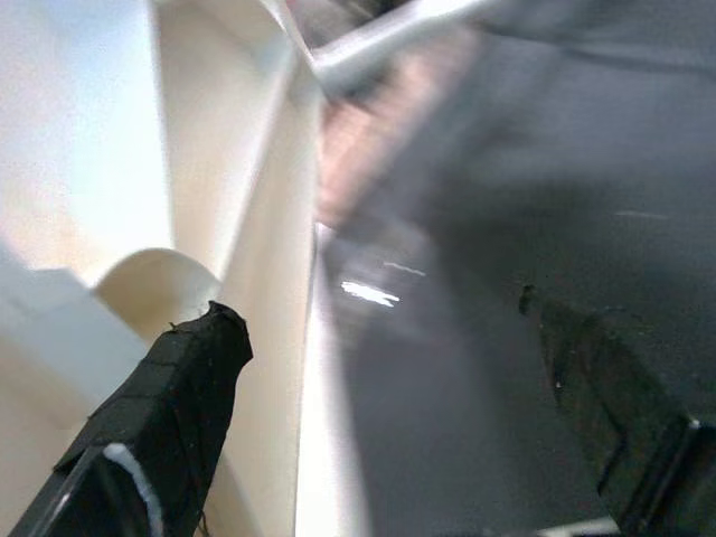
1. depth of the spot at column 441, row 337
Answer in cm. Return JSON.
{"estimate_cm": 35.9}
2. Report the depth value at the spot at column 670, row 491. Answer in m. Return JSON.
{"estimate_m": 0.064}
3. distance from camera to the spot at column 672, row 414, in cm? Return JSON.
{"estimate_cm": 6.1}
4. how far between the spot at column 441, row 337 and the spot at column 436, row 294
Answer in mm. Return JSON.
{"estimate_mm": 45}
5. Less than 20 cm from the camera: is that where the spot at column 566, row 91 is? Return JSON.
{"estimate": false}
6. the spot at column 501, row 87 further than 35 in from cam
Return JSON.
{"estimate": false}
